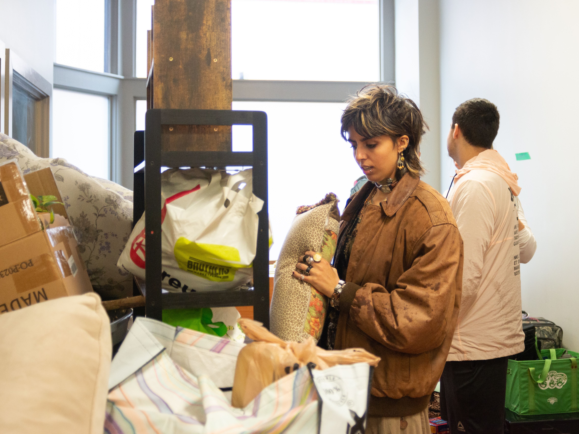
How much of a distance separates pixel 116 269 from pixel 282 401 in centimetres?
91

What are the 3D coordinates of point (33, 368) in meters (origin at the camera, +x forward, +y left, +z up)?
(0.56, 0.31, -0.19)

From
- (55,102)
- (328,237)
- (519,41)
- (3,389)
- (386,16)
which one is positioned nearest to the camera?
(3,389)

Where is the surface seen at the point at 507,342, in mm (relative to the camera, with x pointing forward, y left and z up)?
(1841, -890, -511)

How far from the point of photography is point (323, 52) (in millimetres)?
4850

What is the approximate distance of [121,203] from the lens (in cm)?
140

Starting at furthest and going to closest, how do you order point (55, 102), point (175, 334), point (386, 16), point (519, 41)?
1. point (386, 16)
2. point (55, 102)
3. point (519, 41)
4. point (175, 334)

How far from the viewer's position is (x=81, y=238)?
4.42 feet

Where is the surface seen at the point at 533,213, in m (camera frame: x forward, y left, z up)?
(2.98, -1.61, 0.02)

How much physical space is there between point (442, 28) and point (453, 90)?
2.20 feet

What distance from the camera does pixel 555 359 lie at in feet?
7.98

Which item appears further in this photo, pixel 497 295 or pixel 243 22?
pixel 243 22

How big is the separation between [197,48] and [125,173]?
3887 millimetres

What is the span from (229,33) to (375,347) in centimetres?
85

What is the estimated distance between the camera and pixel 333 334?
4.08 ft

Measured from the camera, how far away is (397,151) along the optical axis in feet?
4.25

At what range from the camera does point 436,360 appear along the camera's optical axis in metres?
1.18

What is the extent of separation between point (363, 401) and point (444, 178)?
12.9 feet

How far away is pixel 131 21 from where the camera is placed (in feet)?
15.1

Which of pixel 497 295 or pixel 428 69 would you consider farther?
pixel 428 69

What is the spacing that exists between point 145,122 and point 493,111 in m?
1.73

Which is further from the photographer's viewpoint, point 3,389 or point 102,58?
point 102,58

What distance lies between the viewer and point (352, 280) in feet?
4.10
